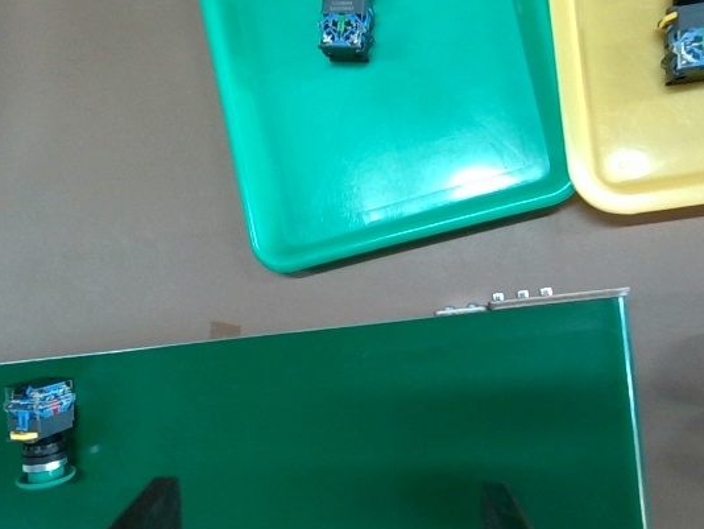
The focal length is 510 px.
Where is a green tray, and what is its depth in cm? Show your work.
Position in the image: (427, 140)
Endpoints: (229, 132), (557, 90)
Size in pixels = √((557 − 229)² + (132 − 90)²) = 331 px
Real size ≈ 24.6 cm
Depth = focal length × real size ÷ size in pixels = 510 × 24.6 ÷ 331 = 37.9 cm
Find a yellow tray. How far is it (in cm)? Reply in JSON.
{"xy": [653, 147], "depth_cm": 34.6}
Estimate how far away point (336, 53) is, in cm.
38.7
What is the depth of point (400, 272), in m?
0.40
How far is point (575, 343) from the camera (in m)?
0.30
